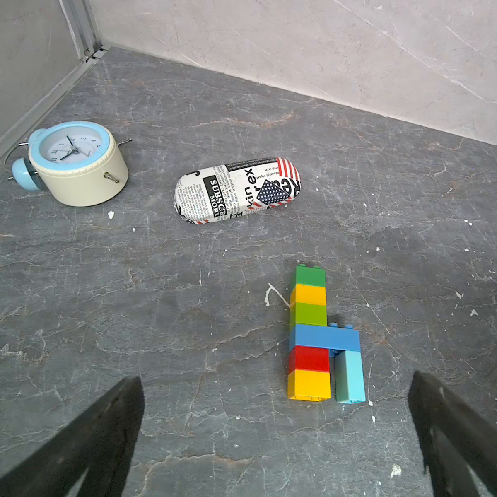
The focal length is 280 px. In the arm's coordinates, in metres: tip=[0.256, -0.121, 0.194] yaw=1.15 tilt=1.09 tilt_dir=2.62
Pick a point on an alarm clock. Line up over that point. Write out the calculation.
Alarm clock: at (73, 163)
Going straight down, the gripper lands at: (235, 425)
Error right in the picture ≈ -0.188 m
Error up in the picture ≈ 0.209 m
Picture right, in the arm's axes = (cos(yaw), sin(yaw)) = (cos(1.15), sin(1.15)) = (0.408, 0.913)
Picture up, in the arm's axes = (-sin(yaw), cos(yaw)) = (-0.913, 0.408)
Move = error right × picture right + error up × picture up = -0.188 × (0.408, 0.913) + 0.209 × (-0.913, 0.408) = (-0.268, -0.086) m
Goal = tip + move = (0.256, -0.121) + (-0.268, -0.086) = (-0.012, -0.207) m
Length of the move = √((-0.268)² + (-0.086)²) = 0.281 m
Lined up before the move (within 0.02 m)? 0.281 ≥ 0.02, so no
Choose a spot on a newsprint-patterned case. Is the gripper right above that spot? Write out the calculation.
Newsprint-patterned case: at (237, 189)
Going straight down, the gripper lands at: (235, 425)
Error right in the picture ≈ -0.019 m
Error up in the picture ≈ 0.221 m
Picture right, in the arm's axes = (cos(yaw), sin(yaw)) = (cos(1.15), sin(1.15)) = (0.408, 0.913)
Picture up, in the arm's axes = (-sin(yaw), cos(yaw)) = (-0.913, 0.408)
Move = error right × picture right + error up × picture up = -0.019 × (0.408, 0.913) + 0.221 × (-0.913, 0.408) = (-0.210, 0.073) m
Goal = tip + move = (0.256, -0.121) + (-0.210, 0.073) = (0.046, -0.048) m
Length of the move = √((-0.210)² + 0.073²) = 0.222 m
Lined up (within 0.02 m)? 0.222 ≥ 0.02, so no
